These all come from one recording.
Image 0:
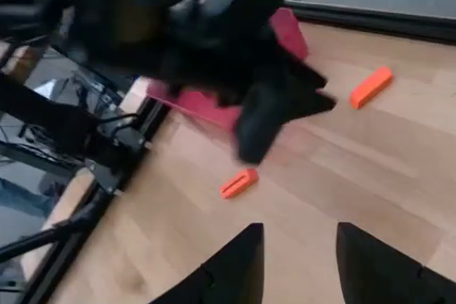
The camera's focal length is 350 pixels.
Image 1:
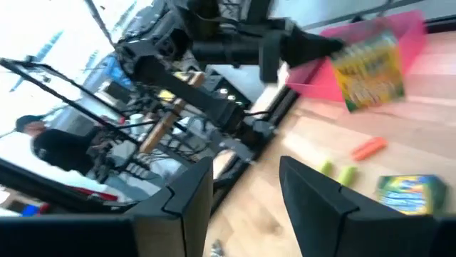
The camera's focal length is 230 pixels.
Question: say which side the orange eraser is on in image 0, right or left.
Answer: Right.

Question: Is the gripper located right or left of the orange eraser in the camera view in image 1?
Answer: Left.

